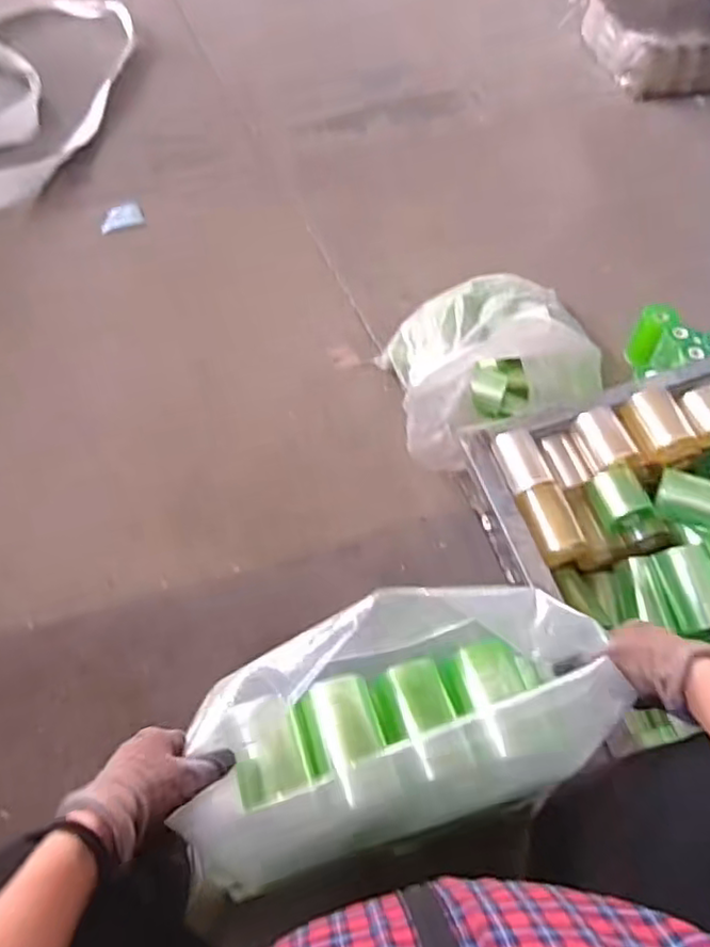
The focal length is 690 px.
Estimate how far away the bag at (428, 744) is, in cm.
57.1
